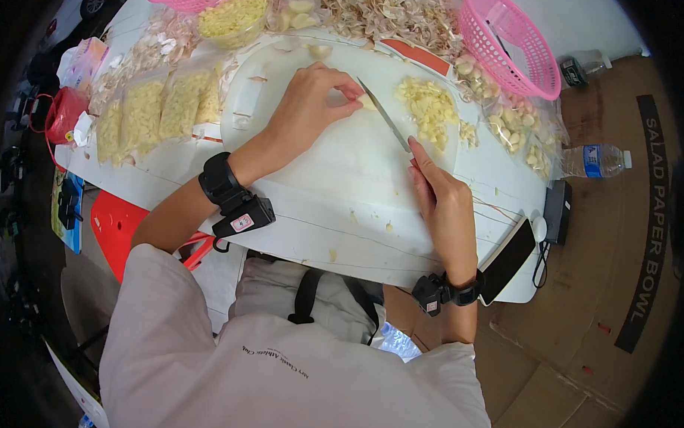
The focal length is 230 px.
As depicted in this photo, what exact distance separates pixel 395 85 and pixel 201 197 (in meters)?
0.278

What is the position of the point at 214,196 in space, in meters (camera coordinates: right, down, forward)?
(-0.125, -0.017, 0.201)

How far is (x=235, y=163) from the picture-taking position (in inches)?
8.16

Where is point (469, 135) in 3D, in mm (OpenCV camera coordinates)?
(195, -120, 296)

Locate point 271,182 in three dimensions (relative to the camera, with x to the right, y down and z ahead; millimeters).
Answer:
(-84, -38, 265)

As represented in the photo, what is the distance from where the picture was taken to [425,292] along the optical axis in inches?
10.39

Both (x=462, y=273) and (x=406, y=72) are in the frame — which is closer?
(x=462, y=273)

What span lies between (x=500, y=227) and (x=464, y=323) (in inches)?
6.60

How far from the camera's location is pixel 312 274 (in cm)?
36.3

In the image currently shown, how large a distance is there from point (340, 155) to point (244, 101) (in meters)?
0.145

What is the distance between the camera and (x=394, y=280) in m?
0.297

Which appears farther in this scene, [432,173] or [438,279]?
[438,279]

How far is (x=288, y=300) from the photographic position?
35.2 cm

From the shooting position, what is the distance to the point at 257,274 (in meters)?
0.390

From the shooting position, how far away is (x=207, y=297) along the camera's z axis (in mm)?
988

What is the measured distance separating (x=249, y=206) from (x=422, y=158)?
0.633 feet

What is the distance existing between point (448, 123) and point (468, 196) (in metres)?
0.124

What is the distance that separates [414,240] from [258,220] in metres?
0.197

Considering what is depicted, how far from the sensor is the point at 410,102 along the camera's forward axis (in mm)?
272

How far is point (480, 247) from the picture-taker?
0.317m
